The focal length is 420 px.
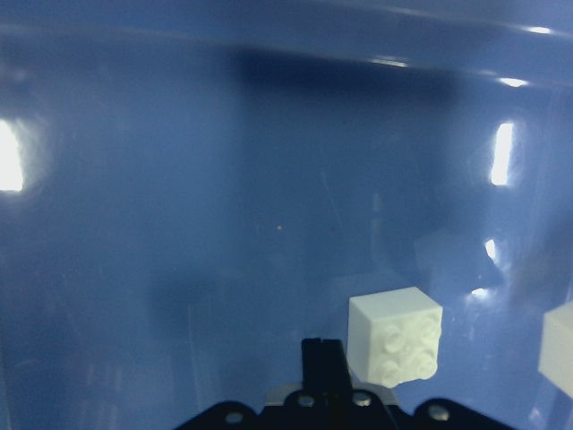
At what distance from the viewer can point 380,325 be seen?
0.156 m

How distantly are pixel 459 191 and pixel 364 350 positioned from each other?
0.253ft

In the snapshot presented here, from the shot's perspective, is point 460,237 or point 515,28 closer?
point 515,28

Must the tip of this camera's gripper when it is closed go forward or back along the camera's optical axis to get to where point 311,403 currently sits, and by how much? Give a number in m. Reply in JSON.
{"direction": "back", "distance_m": 0.048}

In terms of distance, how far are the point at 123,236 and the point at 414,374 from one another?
124 millimetres

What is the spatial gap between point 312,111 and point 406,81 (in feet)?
0.126

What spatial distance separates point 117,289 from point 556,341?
0.694 ft

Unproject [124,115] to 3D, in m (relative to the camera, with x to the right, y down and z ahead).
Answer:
(-0.050, -0.031, 0.126)

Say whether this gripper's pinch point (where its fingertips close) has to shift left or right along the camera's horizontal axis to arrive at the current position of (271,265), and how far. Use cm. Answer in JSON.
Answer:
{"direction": "left", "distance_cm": 1.9}

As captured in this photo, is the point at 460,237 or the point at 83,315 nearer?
the point at 83,315

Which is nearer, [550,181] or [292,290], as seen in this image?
[292,290]

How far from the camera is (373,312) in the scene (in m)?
0.161

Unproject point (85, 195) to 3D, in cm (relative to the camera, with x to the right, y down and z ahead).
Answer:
(-6.3, -0.7, 12.9)

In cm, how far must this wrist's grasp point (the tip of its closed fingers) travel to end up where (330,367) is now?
2.8

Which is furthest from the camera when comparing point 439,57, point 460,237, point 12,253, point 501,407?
point 501,407

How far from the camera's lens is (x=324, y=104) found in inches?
5.72

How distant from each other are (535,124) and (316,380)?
14.2 centimetres

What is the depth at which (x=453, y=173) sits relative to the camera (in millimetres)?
171

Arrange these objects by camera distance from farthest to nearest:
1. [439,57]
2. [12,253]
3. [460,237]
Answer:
[460,237], [439,57], [12,253]

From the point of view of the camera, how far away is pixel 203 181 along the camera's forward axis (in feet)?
0.458

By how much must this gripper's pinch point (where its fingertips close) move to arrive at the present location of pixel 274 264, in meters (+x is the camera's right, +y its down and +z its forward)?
(-0.018, -0.039, -0.003)

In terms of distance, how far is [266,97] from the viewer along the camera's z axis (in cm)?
13.8

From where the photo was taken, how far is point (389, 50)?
142mm

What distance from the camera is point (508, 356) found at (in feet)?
0.708

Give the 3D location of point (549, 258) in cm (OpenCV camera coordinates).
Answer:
(12.8, 2.1, 20.4)

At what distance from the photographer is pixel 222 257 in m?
0.150
